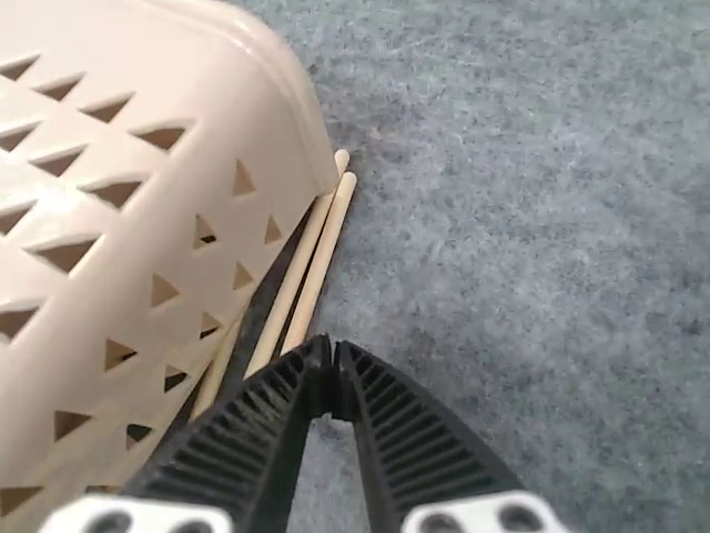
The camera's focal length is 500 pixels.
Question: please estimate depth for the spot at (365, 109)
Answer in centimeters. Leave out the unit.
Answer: 19.3

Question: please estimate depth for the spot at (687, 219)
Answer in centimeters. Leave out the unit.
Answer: 16.0

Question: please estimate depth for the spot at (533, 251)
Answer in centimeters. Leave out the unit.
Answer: 16.3

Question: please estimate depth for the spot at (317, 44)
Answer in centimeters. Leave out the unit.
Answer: 20.9

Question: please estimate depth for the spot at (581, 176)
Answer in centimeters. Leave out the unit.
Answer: 17.1

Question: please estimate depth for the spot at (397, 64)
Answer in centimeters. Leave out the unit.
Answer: 20.0

